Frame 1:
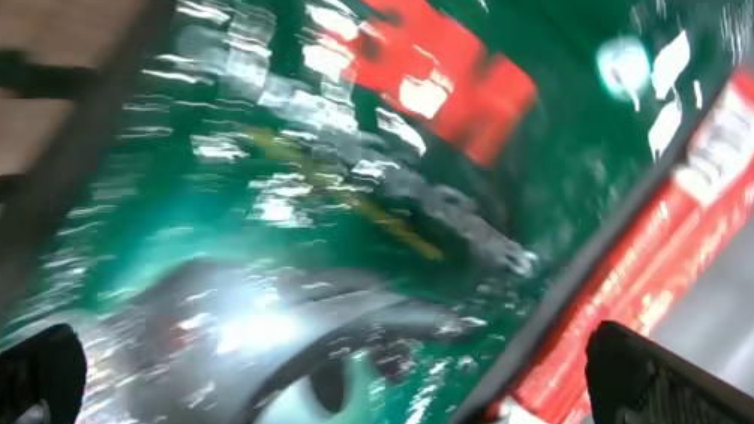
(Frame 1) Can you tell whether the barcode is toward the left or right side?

Right

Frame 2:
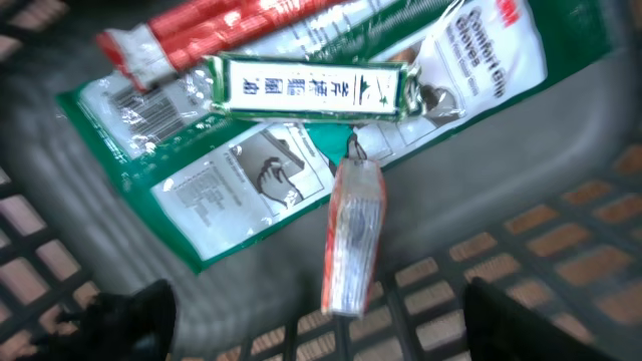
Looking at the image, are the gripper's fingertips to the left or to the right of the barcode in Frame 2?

Right

